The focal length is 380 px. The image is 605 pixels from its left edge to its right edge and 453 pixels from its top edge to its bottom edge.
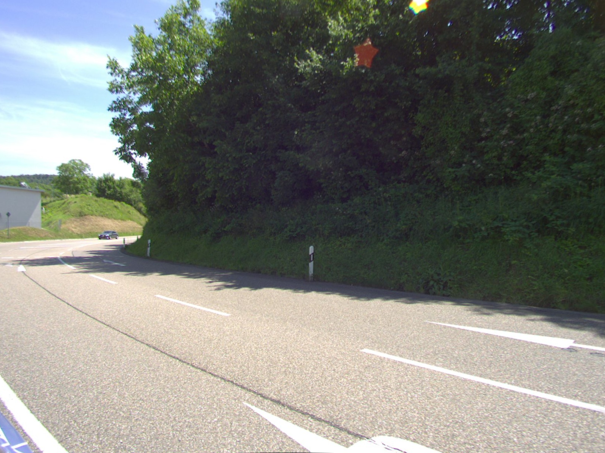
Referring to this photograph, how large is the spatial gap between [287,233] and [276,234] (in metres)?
1.88

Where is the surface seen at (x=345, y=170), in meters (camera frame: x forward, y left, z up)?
(13.88, -1.56, 2.00)

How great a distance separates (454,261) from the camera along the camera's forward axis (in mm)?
9937

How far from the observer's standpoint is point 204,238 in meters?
20.6

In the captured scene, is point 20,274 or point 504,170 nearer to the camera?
point 504,170

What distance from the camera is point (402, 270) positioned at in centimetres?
1059

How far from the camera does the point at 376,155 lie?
16278 millimetres

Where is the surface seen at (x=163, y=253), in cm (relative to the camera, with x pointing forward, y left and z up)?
(2375, 891, -166)

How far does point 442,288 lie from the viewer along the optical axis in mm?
9232

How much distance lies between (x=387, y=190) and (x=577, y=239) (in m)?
6.88

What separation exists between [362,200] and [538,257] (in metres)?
6.74

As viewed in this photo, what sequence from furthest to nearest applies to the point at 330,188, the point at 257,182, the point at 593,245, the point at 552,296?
the point at 257,182 > the point at 330,188 > the point at 593,245 > the point at 552,296

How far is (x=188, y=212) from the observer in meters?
26.6

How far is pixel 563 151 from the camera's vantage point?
33.9 ft

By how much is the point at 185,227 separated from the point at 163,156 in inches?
211

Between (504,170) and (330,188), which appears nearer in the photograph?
(504,170)

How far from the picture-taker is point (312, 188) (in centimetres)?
1796

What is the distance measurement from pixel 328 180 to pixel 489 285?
7.73 meters

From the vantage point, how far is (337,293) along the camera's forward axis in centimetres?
1079

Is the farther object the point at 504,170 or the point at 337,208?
the point at 337,208

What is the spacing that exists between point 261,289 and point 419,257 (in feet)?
15.7

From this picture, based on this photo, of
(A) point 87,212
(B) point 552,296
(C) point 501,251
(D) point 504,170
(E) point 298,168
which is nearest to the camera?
(B) point 552,296

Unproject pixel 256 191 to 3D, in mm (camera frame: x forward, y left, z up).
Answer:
(19173, 2376, 1714)
